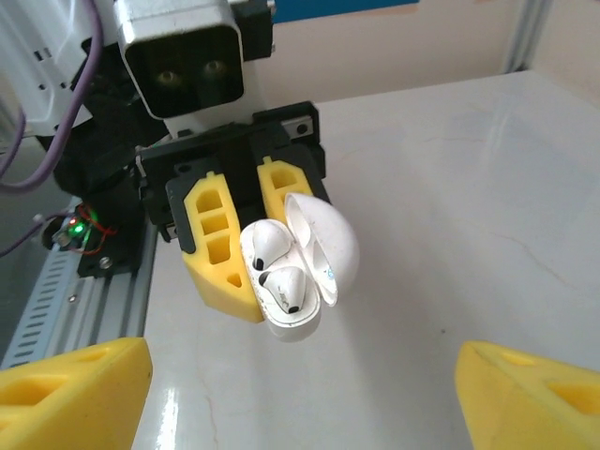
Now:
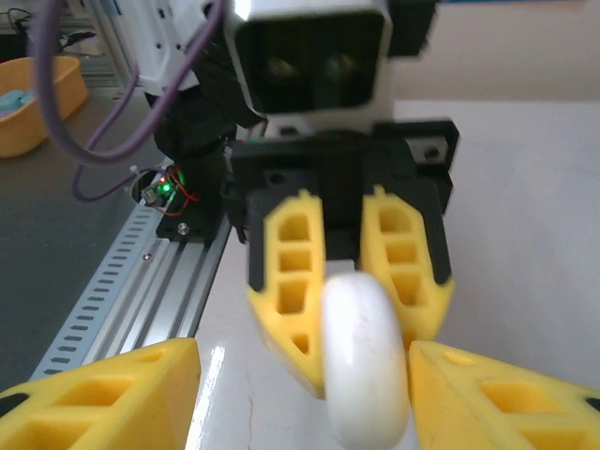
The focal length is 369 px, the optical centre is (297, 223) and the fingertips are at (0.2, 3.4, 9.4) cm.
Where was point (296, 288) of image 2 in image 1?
[221, 243]
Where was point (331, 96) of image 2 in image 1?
[213, 96]
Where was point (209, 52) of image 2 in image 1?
[95, 83]
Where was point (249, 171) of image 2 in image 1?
[160, 168]
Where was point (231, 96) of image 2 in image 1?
[125, 119]
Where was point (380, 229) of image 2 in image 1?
[274, 186]
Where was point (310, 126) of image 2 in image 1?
[202, 124]
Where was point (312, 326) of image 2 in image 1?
[240, 265]
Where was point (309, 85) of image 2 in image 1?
[194, 90]
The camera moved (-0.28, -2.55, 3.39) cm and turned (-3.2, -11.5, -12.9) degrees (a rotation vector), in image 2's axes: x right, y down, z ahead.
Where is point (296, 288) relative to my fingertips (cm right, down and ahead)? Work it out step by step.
In image 1: (221, 243)
Lens distortion: small
With the camera's turn undone = (221, 243) rotated by (3.2, 11.5, 12.9) degrees = (295, 213)
Disparity in y = 213 - 288 = -75 px
Pixels from centre = 213 - 223 = -10 px
Depth = (focal length × move down - pixels from centre × move ahead) / disparity = (369 × (-2.55) - (-10) × 3.39) / (-75) = (-940.95 - (-33.9)) / (-75) = -907.05 / (-75) = 12.1 cm
Right of the camera = (x - centre x) × depth / focal length = (296 - 297) × 12.1 / 369 = 0.0 cm
Down from the camera = (y - centre y) × depth / focal length = (288 - 223) × 12.1 / 369 = 2.1 cm
From the fingertips = (right, down, depth) - fingertips = (0.0, 2.1, 12.1) - (0.2, 3.4, 9.4) = (-0.2, -1.3, 2.7) cm
Between the fingers? no
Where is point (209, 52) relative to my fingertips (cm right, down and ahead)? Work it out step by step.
In image 1: (95, 83)
Lens distortion: small
With the camera's turn undone = (95, 83) rotated by (3.2, 11.5, 12.9) degrees = (214, 39)
Disparity in y = 39 - 52 = -13 px
Pixels from centre = 39 - 223 = -184 px
Depth = (focal length × move down - pixels from centre × move ahead) / disparity = (369 × (-2.55) - (-184) × 3.39) / (-13) = (-940.95 - (-623.76)) / (-13) = -317.19 / (-13) = 24.4 cm
Right of the camera ≈ -5.8 cm
Down from the camera ≈ -11.5 cm
From the fingertips = (right, down, depth) - fingertips = (-5.8, -11.5, 24.4) - (0.2, 3.4, 9.4) = (-6.0, -14.9, 15.0) cm
Between the fingers? no
